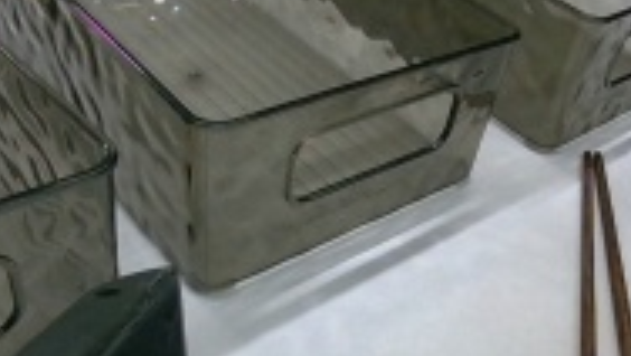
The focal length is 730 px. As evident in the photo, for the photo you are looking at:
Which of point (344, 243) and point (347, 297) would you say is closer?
point (347, 297)

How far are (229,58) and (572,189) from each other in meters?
0.191

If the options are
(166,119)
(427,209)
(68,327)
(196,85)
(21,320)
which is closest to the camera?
(68,327)

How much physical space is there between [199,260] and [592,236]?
176 mm

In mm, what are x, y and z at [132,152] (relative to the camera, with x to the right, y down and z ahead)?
(-64, -8, 273)

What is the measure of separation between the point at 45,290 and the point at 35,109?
0.194ft

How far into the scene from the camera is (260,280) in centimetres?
28.0

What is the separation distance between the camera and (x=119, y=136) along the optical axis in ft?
0.910

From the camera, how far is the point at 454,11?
326 millimetres

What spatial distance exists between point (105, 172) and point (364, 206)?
122 mm

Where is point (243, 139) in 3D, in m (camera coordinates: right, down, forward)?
(-0.021, -0.011, 0.233)

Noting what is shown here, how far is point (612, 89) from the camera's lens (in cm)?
37.7

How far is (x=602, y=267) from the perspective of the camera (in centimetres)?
30.7

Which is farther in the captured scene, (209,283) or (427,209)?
(427,209)

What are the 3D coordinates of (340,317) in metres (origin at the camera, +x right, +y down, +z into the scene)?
(0.010, 0.052, 0.269)

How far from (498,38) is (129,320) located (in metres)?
0.256

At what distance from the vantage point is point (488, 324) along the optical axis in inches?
10.78

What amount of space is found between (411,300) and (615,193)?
14.0 centimetres

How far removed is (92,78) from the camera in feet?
0.922

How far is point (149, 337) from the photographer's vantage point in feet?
0.282

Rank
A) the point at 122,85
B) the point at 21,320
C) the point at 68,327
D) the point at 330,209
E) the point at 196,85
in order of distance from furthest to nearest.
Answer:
1. the point at 196,85
2. the point at 330,209
3. the point at 122,85
4. the point at 21,320
5. the point at 68,327

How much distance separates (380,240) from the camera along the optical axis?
0.306 metres

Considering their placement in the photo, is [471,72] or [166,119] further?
[471,72]
